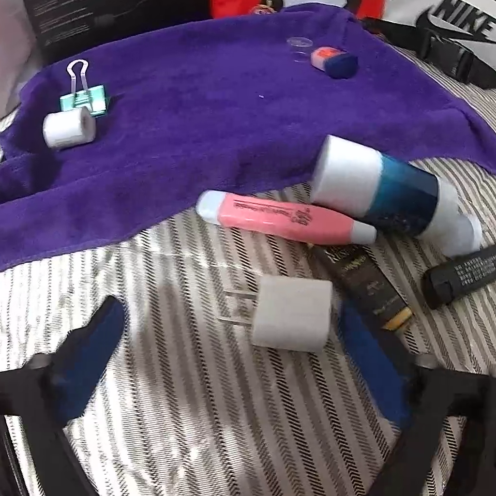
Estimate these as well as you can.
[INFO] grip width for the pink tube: 1.7 centimetres.
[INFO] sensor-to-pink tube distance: 13.4 centimetres.
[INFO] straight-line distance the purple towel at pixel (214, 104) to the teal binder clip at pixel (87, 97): 10.9 centimetres.
